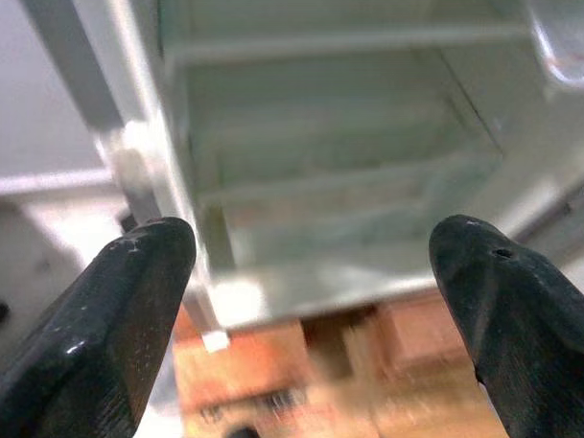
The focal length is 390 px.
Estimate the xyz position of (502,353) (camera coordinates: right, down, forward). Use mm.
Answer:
(39, 25, 73)

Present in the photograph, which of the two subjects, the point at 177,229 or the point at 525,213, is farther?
the point at 525,213

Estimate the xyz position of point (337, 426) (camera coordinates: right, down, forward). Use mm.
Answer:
(83, 386, 718)

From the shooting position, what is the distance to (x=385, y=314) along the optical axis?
0.67 m

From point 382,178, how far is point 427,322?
32.1 cm

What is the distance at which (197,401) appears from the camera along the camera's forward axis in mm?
567

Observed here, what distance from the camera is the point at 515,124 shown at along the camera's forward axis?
1.482 feet

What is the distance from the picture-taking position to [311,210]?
478mm

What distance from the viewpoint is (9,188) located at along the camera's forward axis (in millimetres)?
804

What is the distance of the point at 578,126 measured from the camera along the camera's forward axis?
14.89 inches

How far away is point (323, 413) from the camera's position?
726mm

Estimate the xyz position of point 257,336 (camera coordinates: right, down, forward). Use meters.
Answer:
(-0.055, 0.185, 0.610)

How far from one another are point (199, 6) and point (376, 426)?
746 millimetres

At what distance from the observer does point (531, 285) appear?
0.222 feet

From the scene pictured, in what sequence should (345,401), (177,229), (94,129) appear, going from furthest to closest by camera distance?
(345,401) > (94,129) > (177,229)

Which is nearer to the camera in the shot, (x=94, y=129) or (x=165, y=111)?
(x=94, y=129)

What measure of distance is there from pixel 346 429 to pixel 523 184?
532 millimetres

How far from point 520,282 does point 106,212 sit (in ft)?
3.04

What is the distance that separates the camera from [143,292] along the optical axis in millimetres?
68

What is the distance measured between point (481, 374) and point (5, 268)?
0.97m

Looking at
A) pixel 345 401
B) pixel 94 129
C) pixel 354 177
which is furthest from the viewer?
pixel 345 401

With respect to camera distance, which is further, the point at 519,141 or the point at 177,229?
the point at 519,141

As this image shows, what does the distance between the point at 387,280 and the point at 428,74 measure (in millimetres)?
312
